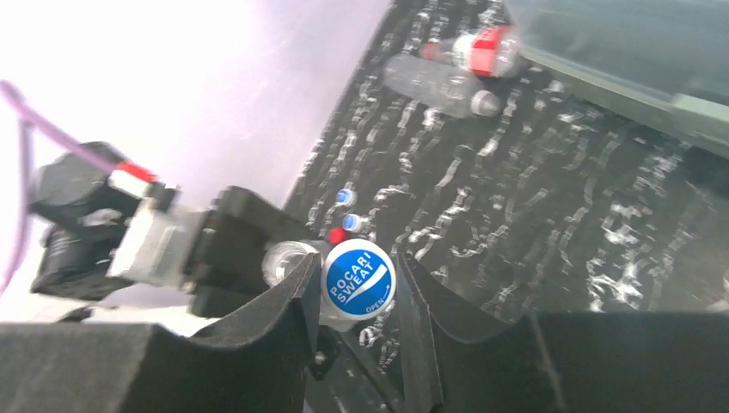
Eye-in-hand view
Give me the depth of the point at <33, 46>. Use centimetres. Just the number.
54.4
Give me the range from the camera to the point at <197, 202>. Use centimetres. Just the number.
79.8
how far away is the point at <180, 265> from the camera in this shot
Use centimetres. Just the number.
25.3
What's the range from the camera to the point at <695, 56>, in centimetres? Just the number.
22.5
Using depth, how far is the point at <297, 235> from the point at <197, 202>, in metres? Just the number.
0.573
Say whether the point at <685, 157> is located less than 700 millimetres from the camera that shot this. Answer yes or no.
Yes
